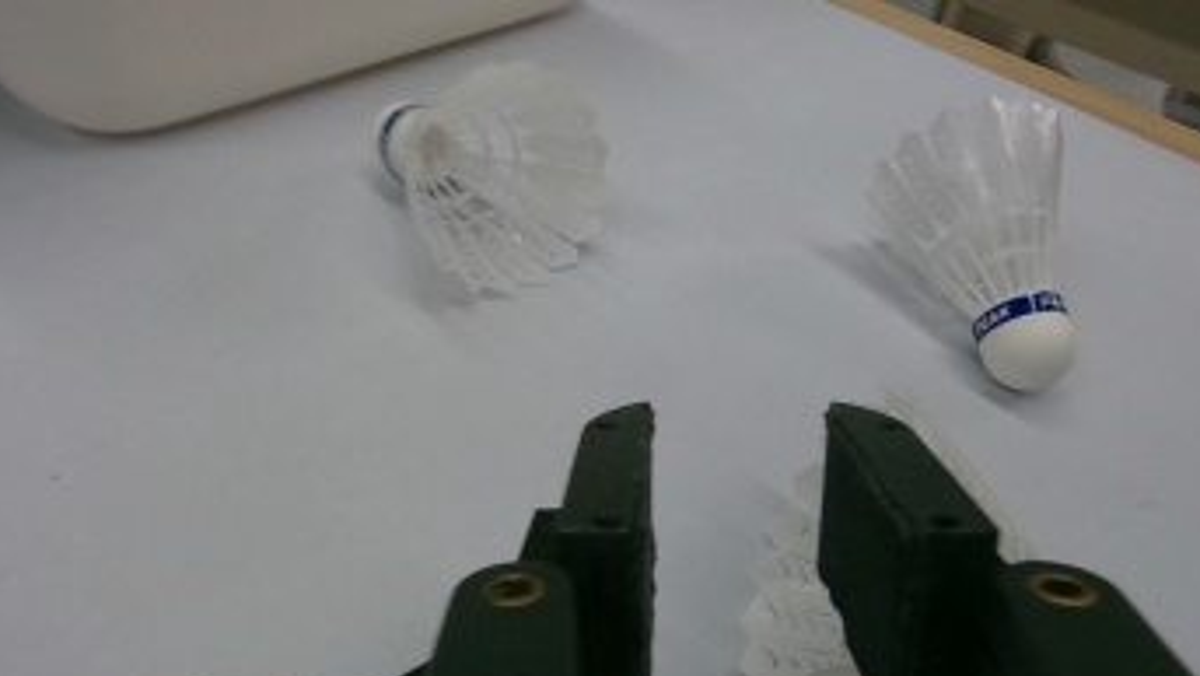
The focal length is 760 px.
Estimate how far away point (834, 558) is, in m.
0.096
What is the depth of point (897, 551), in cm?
7.7
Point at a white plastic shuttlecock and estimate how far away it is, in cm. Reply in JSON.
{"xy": [967, 187], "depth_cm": 22.1}
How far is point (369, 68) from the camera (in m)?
0.309
